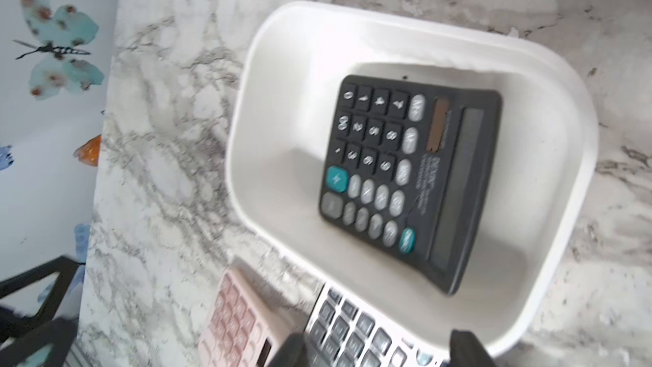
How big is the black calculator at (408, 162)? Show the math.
Real size ≈ 10.8 cm
Opposite edges: (392, 255), (422, 84)
Size in pixels = √((422 − 392)² + (255 − 84)²) = 174 px
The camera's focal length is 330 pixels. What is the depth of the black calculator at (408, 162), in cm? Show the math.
Distance = focal length × real size / size in pixels = 330 × 10.8 / 174 = 20.5 cm
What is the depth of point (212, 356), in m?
0.36
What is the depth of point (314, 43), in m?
0.26
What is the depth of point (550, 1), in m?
0.20
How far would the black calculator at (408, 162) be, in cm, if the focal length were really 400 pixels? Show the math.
Distance = focal length × real size / size in pixels = 400 × 10.8 / 174 = 24.8 cm
